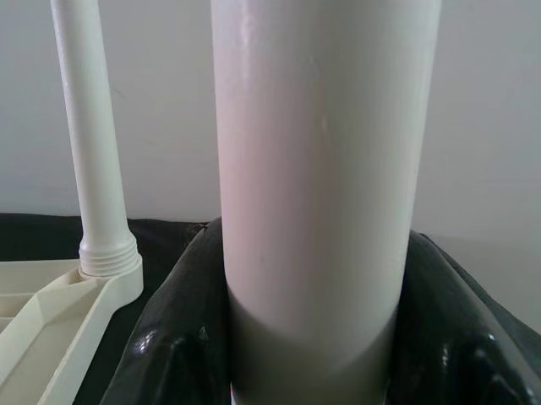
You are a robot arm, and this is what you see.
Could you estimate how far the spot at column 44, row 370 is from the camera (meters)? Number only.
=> 0.265
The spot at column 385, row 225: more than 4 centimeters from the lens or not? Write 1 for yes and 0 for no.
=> 1
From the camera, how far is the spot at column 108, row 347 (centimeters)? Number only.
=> 30.3
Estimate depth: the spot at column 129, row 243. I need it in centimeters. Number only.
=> 35.4
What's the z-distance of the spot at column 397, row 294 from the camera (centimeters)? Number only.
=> 6.3
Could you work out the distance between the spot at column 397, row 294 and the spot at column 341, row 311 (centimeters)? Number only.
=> 1.3
